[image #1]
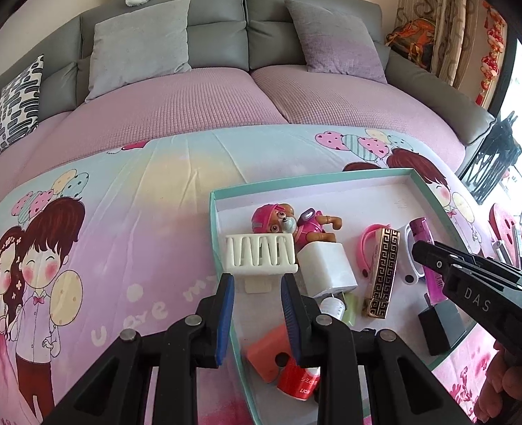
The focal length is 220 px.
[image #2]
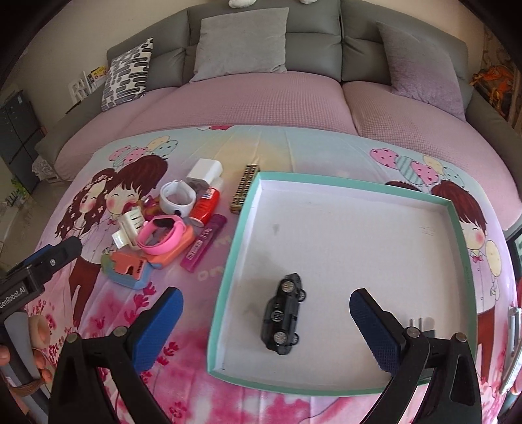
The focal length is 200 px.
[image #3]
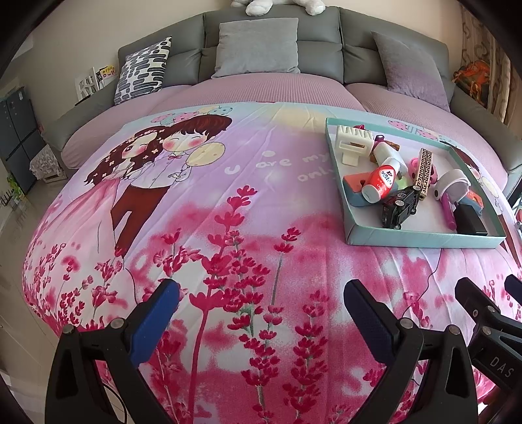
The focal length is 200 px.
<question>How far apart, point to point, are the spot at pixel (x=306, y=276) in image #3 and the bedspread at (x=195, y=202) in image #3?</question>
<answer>14.9 centimetres.</answer>
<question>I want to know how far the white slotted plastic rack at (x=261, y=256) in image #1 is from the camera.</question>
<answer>15.1 centimetres.</answer>
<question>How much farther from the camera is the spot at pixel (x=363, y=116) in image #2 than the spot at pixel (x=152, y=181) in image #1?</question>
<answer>17.5 centimetres.</answer>
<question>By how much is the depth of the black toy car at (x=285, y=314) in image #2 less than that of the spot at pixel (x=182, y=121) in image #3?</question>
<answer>23.0 centimetres.</answer>
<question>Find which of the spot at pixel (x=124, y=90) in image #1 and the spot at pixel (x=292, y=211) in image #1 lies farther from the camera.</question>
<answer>The spot at pixel (x=124, y=90) in image #1.</answer>
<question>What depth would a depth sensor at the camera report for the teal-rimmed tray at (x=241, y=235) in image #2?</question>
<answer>21.4 centimetres.</answer>
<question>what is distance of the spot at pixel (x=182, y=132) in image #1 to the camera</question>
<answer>37.1 centimetres.</answer>
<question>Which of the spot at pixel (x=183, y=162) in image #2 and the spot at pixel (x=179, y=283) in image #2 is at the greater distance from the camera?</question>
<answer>The spot at pixel (x=183, y=162) in image #2.</answer>
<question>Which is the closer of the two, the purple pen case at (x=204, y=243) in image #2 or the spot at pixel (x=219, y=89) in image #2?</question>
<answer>The purple pen case at (x=204, y=243) in image #2.</answer>
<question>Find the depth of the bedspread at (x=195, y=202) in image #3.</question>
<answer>22.6 centimetres.</answer>
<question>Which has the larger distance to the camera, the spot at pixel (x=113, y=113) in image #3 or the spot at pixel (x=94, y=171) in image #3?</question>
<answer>The spot at pixel (x=113, y=113) in image #3.</answer>
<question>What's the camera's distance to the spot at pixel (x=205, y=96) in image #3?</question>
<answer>54.9 centimetres.</answer>
